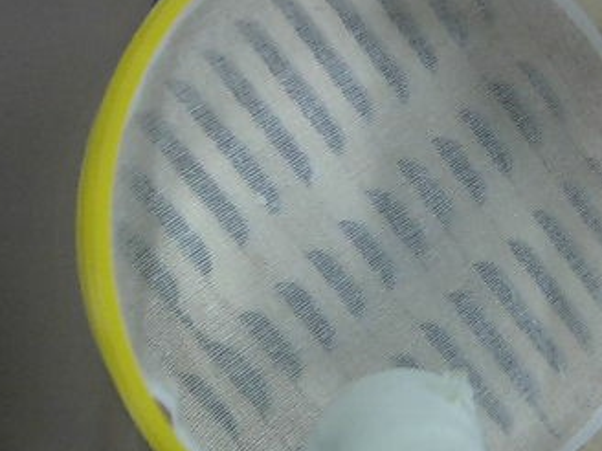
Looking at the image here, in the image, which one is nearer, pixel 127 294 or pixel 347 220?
pixel 127 294

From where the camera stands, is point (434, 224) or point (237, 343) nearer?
point (237, 343)

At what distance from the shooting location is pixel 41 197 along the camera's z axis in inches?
11.70

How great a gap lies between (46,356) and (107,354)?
6.1 centimetres

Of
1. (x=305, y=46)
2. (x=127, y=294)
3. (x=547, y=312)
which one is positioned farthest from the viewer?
(x=547, y=312)

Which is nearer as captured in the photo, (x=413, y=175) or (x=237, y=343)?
(x=237, y=343)

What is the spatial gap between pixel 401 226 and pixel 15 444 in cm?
15.6

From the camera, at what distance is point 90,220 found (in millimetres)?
245

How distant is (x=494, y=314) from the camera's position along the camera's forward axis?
0.322 metres

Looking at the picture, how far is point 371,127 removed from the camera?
30.9 centimetres

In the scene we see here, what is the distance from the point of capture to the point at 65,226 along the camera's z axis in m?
0.299

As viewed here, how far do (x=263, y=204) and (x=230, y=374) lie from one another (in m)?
0.060

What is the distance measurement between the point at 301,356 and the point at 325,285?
27 millimetres

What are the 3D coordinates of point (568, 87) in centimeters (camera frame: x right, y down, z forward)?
(10.1, -5.2, 32.1)

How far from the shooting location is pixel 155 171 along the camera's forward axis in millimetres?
283

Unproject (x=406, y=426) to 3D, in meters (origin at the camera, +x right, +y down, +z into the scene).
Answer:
(0.019, 0.037, 0.155)

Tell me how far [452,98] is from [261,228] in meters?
0.087

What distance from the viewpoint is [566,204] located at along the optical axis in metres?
0.326

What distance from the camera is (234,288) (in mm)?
294

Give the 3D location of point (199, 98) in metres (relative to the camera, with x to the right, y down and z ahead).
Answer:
(-0.034, -0.043, 0.288)

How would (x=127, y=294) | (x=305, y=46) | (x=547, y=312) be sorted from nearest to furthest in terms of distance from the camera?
1. (x=127, y=294)
2. (x=305, y=46)
3. (x=547, y=312)

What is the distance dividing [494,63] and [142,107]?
5.18 inches

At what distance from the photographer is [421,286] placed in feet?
1.032
